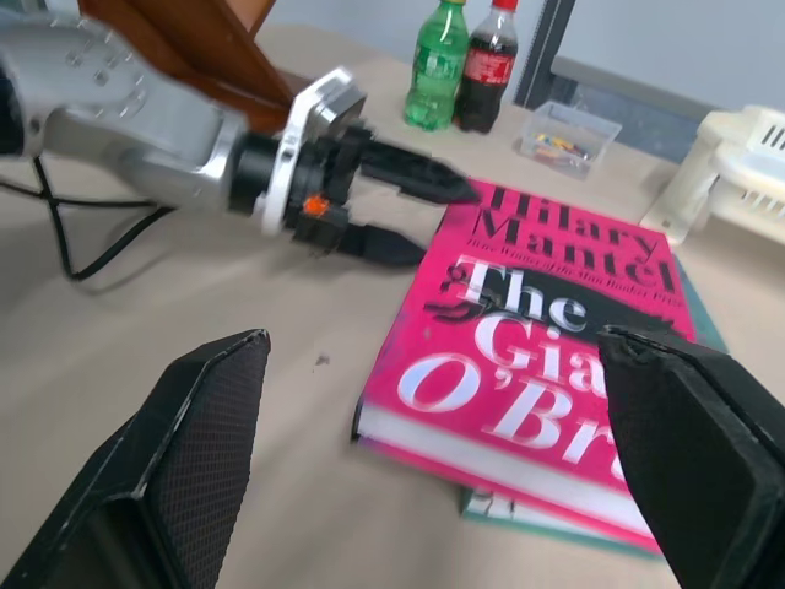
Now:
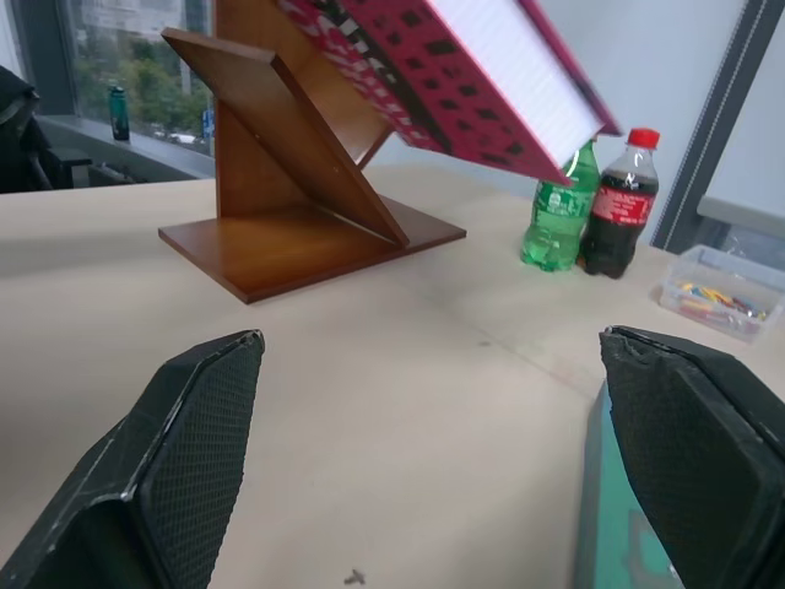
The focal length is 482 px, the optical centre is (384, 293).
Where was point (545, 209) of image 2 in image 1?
[423, 72]
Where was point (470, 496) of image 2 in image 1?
[390, 303]
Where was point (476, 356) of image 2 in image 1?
[379, 206]
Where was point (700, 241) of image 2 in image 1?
[553, 97]
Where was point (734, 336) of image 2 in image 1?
[573, 177]
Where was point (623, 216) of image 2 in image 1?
[489, 77]
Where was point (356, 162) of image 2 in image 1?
[247, 30]
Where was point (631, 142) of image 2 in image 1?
[494, 5]
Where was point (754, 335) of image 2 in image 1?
[587, 174]
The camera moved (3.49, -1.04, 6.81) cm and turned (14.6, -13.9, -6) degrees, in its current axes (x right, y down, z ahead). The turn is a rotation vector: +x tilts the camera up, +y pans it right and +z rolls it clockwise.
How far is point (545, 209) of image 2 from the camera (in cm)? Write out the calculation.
Same point in image 1: (423, 72)
Lens distortion: small
With the camera's turn undone = (423, 72) rotated by (-14.6, 13.9, 6) degrees = (554, 211)
Parallax in x = 554 - 545 = 9 px, too small to triangulate
Estimated depth ≈ 50.9 cm
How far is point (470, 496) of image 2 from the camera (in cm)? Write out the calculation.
Same point in image 1: (390, 303)
Lens distortion: small
With the camera's turn undone = (390, 303) rotated by (-14.6, 13.9, 6) degrees = (505, 439)
Parallax in y = 439 - 496 = -57 px
Pixels from centre = 439 - 293 = 146 px
Depth = (focal length * move down - pixels from centre * move ahead) / parallax = (482 * (-1.04) - 146 * 6.81) / (-57) = (-501.28 - 994.26) / (-57) = -1495.54 / (-57) = 26.2 cm
